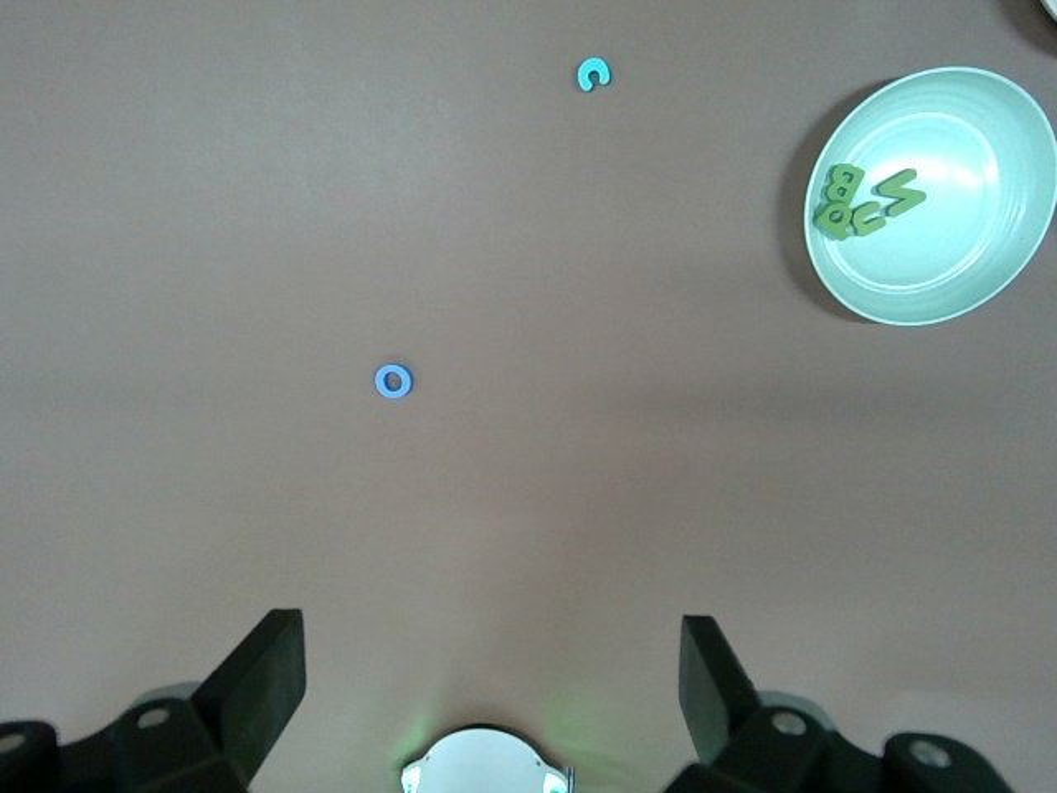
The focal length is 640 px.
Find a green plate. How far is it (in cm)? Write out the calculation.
Pixel: (933, 246)
Endpoints: (929, 70), (929, 324)
Size in the image = 324 - 70 = 254 px
Physical size ≈ 19.9 cm
Distance from the camera = focal length · physical size / size in the image = 640 · 19.9 / 254 = 50.1 cm
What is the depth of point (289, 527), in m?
0.645
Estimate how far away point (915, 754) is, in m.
0.097
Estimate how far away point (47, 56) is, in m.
0.521
